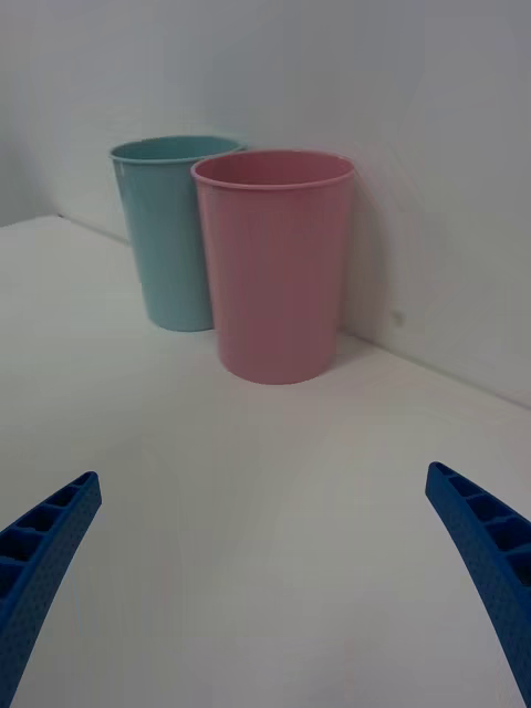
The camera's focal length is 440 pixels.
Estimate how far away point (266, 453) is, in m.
0.417
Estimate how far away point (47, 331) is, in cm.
60.3
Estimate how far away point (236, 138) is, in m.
0.562
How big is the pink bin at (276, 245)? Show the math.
Physical size ≈ 26.6 cm
Opposite edges: (273, 151), (273, 383)
Size in the image = 383 - 151 = 232 px
